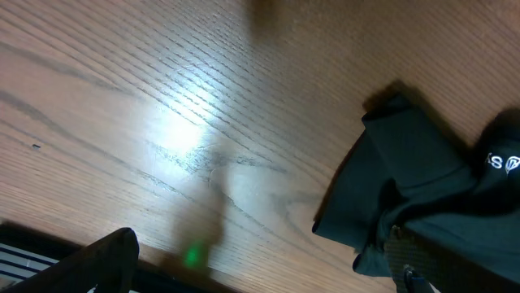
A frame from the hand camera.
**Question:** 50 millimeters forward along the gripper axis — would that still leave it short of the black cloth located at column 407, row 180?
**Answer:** Yes

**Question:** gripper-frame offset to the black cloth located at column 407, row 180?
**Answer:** Right by 113 millimeters, then down by 40 millimeters, then forward by 100 millimeters

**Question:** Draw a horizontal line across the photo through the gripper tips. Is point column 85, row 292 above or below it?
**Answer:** Below

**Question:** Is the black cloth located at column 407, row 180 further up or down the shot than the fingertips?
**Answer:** Up

